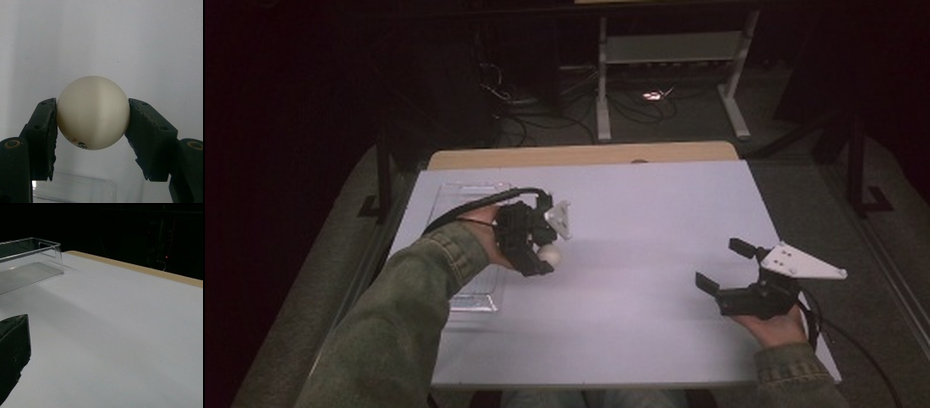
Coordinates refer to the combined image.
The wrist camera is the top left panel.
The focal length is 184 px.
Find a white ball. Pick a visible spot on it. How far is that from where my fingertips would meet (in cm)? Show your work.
Where the fingertips would meet: pixel (91, 113), depth: about 11.4 cm
White ball: pixel (92, 112), depth: about 7.7 cm
Ahead = object depth - fingertip depth = 7.7 - 11.4 = -3.7 cm
Right of the fingertips: about -0.3 cm
Down from the fingertips: about -0.3 cm
Distance = sqrt(ahead^2 + right^2 + down^2) = sqrt((-3.7)^2 + (-0.3)^2 + (-0.3)^2) = 3.7 cm
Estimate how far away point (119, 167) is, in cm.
24.5
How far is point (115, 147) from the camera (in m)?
0.246
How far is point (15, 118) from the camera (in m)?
0.270
